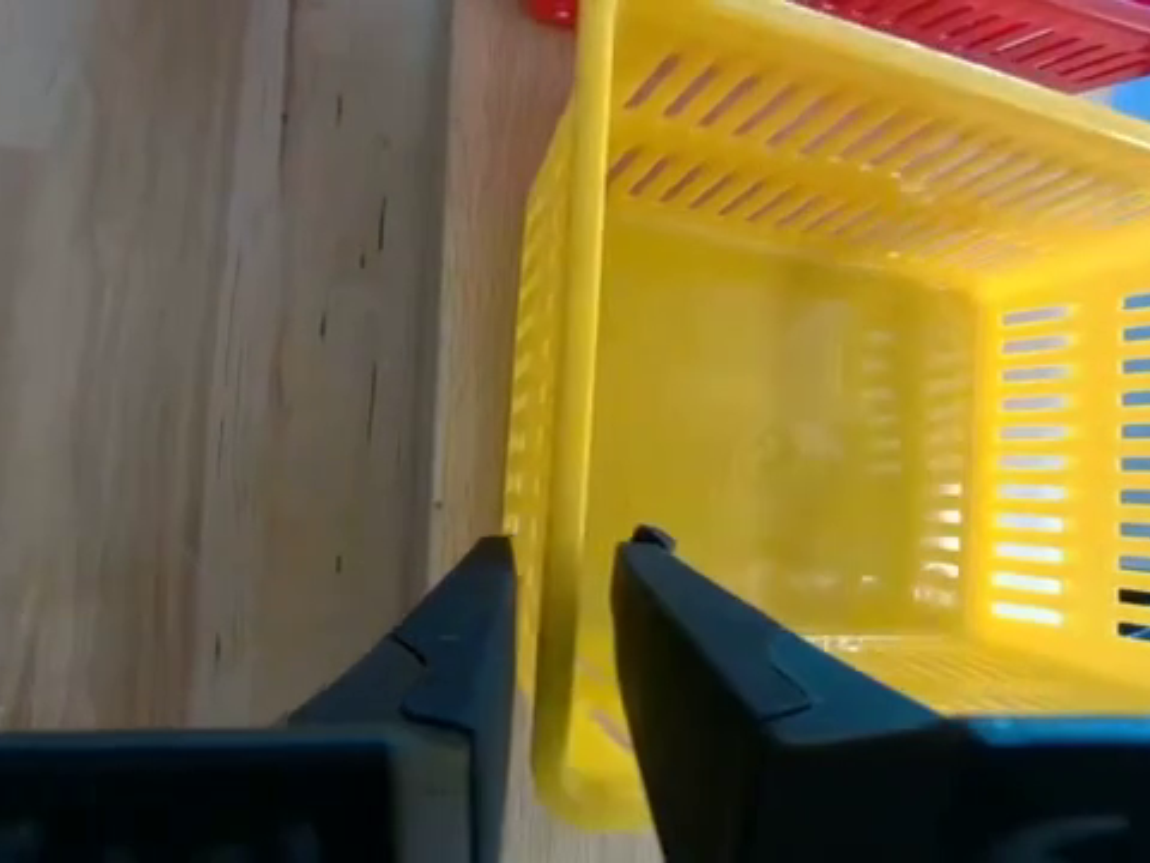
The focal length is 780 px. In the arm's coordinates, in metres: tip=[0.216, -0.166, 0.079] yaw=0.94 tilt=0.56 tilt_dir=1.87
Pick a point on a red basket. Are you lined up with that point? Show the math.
Red basket: at (1079, 46)
Going straight down, the gripper lands at: (568, 568)
Error right in the picture ≈ 0.175 m
Error up in the picture ≈ 0.134 m
Picture right, in the arm's axes = (cos(yaw), sin(yaw)) = (cos(0.94), sin(0.94)) = (0.590, 0.808)
Picture up, in the arm's axes = (-sin(yaw), cos(yaw)) = (-0.808, 0.590)
Move = error right × picture right + error up × picture up = 0.175 × (0.590, 0.808) + 0.134 × (-0.808, 0.590) = (-0.005, 0.220) m
Goal = tip + move = (0.216, -0.166) + (-0.005, 0.220) = (0.211, 0.054) m
Distance to move = √((-0.005)² + 0.220²) = 0.220 m
Lined up (within 0.02 m)? 0.220 ≥ 0.02, so no
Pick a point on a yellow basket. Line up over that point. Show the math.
Yellow basket: at (880, 310)
Going straight down, the gripper lands at: (568, 568)
Error right in the picture ≈ 0.128 m
Error up in the picture ≈ 0.062 m
Picture right, in the arm's axes = (cos(yaw), sin(yaw)) = (cos(0.94), sin(0.94)) = (0.590, 0.808)
Picture up, in the arm's axes = (-sin(yaw), cos(yaw)) = (-0.808, 0.590)
Move = error right × picture right + error up × picture up = 0.128 × (0.590, 0.808) + 0.062 × (-0.808, 0.590) = (0.025, 0.140) m
Goal = tip + move = (0.216, -0.166) + (0.025, 0.140) = (0.241, -0.026) m
Distance to move = √(0.025² + 0.140²) = 0.142 m
Lined up before the move (within 0.02 m)? 0.142 ≥ 0.02, so no
